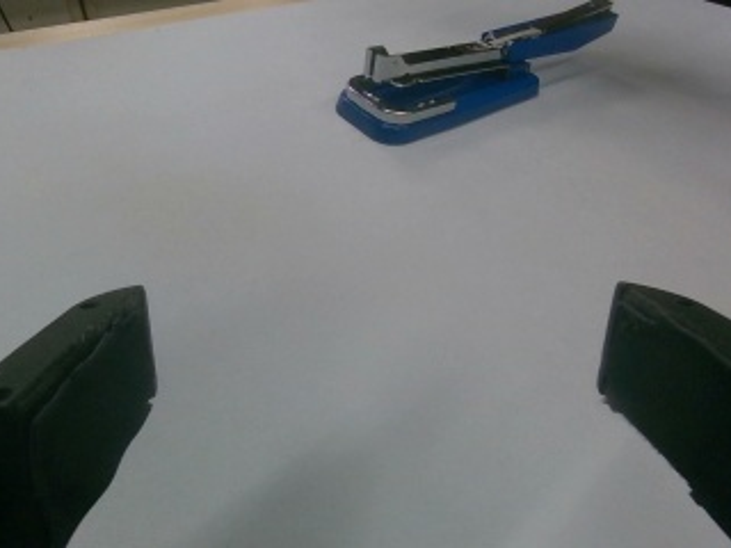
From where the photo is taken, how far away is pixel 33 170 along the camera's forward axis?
22.7cm

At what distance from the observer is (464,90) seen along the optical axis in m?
0.30

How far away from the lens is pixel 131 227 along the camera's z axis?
20.6 cm

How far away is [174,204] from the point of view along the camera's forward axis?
220 mm

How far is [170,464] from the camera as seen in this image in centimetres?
13.9

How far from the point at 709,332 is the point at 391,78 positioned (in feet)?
0.75

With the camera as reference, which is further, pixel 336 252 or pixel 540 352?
pixel 336 252

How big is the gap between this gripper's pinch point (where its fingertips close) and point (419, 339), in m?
0.07

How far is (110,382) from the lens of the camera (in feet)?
0.23

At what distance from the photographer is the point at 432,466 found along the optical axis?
0.485 ft

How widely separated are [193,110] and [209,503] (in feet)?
0.73

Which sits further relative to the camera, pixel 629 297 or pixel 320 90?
pixel 320 90

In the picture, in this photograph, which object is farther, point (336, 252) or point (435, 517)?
point (336, 252)

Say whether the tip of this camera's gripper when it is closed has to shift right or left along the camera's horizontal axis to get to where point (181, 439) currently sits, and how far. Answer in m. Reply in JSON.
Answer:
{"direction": "left", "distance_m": 0.056}

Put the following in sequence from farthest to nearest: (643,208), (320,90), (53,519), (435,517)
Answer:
(320,90)
(643,208)
(435,517)
(53,519)

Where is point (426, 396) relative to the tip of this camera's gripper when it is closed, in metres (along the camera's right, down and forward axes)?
(0.019, 0.033, 0.051)

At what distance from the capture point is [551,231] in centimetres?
23.4

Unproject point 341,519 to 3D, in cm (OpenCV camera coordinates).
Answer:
(-0.7, 6.7, 13.4)

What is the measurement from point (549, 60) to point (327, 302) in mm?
295

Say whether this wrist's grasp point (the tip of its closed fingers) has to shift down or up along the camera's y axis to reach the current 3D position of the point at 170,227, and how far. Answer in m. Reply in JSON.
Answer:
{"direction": "up", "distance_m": 0.028}

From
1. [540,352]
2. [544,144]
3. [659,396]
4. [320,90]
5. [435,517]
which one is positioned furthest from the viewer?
[320,90]

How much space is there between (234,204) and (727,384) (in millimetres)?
194

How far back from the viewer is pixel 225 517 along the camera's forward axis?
0.429 feet

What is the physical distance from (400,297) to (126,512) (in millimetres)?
116

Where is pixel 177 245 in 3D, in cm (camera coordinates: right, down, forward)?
(-7.9, -1.2, 20.1)

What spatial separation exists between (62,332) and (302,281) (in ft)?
0.42

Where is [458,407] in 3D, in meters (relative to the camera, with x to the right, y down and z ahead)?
(0.030, 0.043, 0.163)
